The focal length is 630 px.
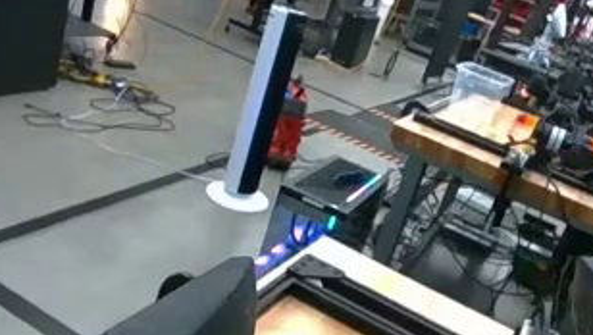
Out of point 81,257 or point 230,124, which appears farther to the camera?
point 230,124

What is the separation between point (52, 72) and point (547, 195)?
302.6 centimetres

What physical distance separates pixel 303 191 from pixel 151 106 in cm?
234.0

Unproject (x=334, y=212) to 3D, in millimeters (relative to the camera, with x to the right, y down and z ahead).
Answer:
(119, 138, 1900)

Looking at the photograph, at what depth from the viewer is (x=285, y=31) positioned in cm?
286.2

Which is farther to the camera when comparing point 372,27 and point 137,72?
point 372,27

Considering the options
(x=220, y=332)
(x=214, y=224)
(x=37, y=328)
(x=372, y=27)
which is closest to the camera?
(x=220, y=332)

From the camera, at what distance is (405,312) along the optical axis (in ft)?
2.58

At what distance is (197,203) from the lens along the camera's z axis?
3.02 m

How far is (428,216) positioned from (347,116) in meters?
2.05

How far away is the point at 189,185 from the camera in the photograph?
3.16 m

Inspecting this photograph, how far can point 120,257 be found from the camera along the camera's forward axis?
2.44 meters

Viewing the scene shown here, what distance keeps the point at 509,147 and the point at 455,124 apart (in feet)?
0.62

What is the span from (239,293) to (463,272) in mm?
2500

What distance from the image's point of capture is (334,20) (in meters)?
5.29

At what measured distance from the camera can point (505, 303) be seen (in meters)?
2.31

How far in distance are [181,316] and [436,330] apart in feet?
2.42

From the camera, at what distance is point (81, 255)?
2.38 meters

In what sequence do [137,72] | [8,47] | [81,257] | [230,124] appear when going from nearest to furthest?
[81,257] < [8,47] < [230,124] < [137,72]

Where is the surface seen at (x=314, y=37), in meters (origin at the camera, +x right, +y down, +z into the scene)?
(0.173, -1.117, 5.422)

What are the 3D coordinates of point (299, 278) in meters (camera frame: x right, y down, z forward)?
(0.006, 0.142, 0.803)

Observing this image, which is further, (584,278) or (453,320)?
(453,320)

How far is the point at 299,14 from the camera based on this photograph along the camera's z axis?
2.85 meters
